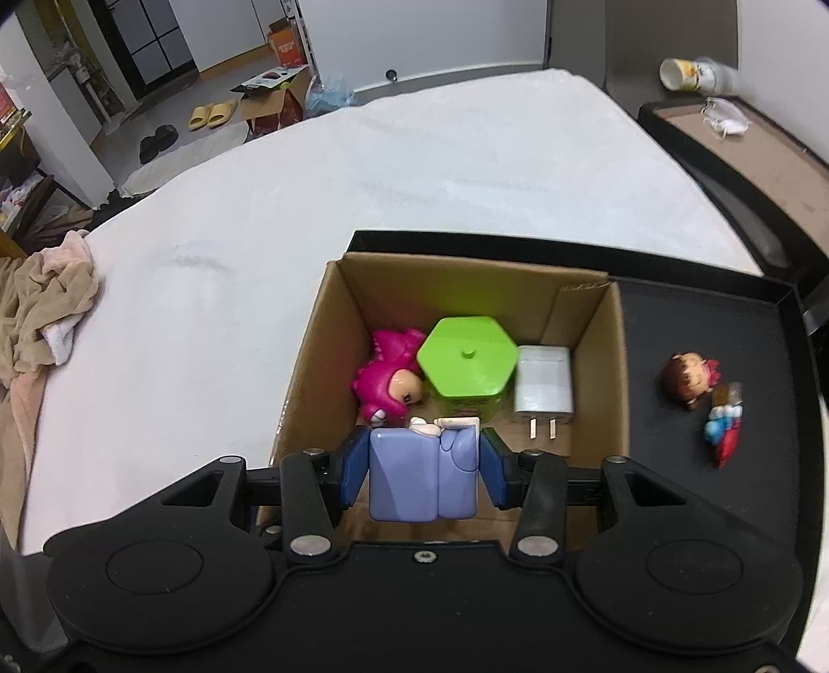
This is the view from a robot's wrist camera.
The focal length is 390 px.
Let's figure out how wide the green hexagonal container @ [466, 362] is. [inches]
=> 2.2
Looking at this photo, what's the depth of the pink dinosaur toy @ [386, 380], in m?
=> 0.226
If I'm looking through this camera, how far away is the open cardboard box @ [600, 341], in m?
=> 0.190
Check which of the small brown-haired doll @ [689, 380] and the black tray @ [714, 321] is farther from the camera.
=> black tray
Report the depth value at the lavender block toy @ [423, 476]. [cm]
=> 12.6
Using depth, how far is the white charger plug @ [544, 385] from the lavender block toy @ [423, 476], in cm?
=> 12.9
